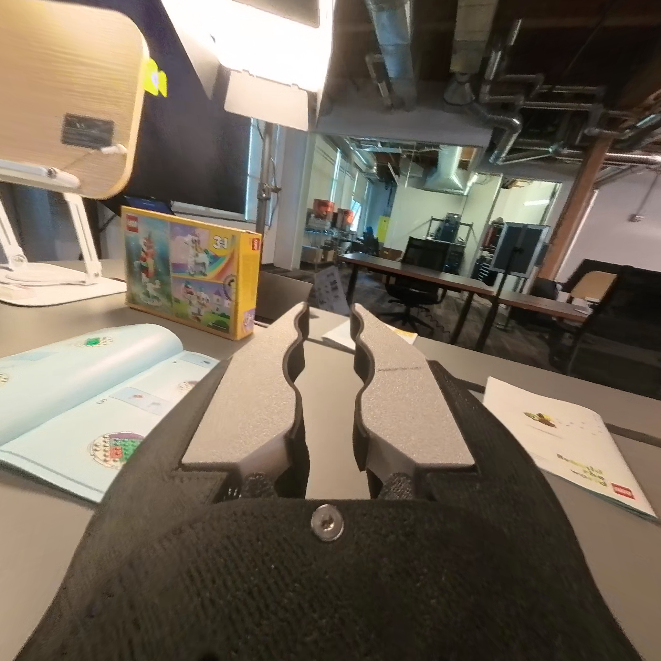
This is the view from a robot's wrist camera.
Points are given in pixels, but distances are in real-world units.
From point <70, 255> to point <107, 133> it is 2459 millimeters.
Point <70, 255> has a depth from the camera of 2121 millimeters.
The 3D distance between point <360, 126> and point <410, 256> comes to 2909 millimeters.
